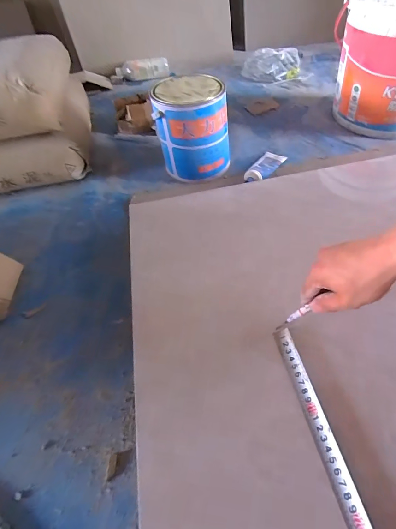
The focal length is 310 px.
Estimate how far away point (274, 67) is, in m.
1.14
